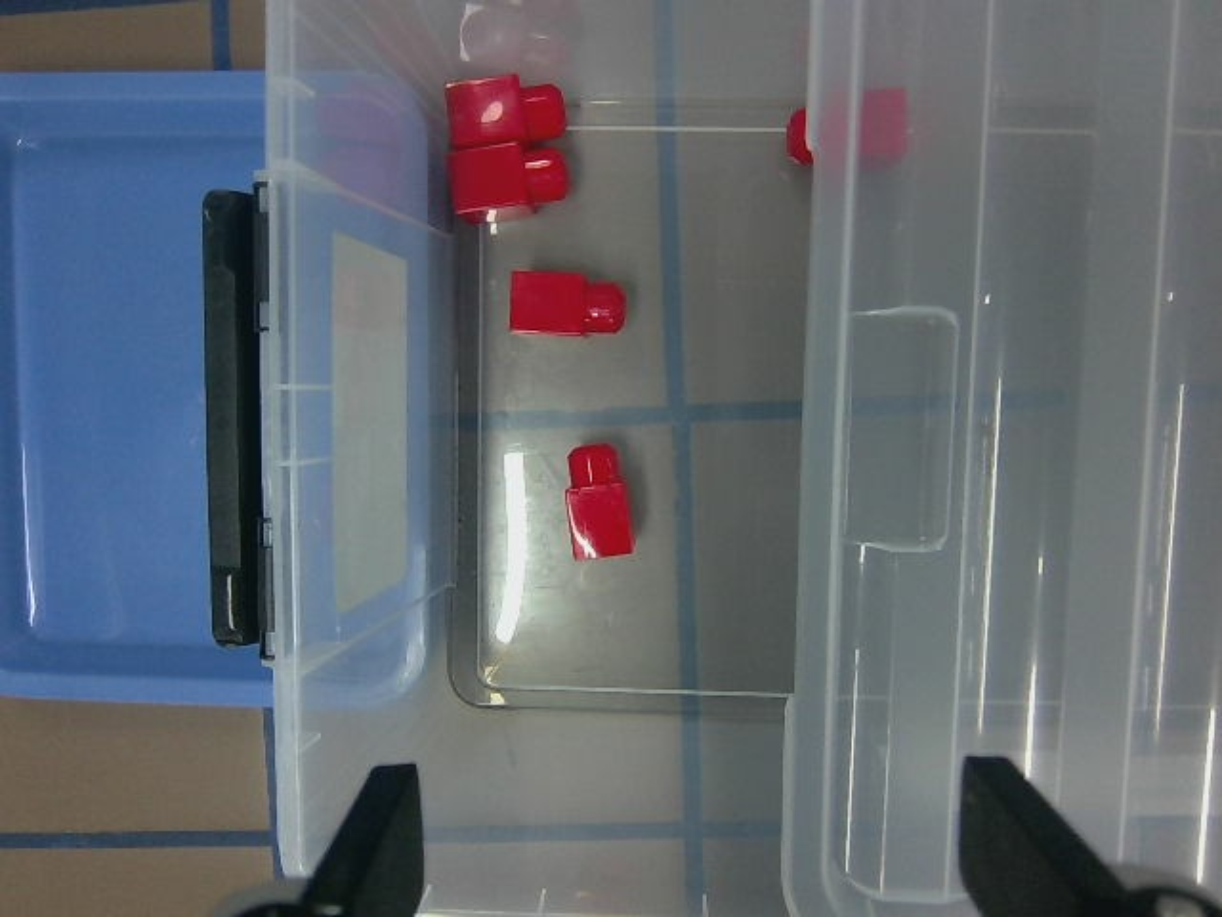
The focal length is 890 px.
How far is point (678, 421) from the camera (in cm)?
47.3
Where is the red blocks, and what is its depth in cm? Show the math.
Pixel: (568, 302)
Edge pixels: (510, 303), (627, 303)
Size in pixels = 627 - 510 = 117 px
Physical size ~ 5.8 cm
Depth = focal length * physical size / size in pixels = 890 * 5.8 / 117 = 44.1 cm
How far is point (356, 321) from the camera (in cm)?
36.0
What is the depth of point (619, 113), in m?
0.445
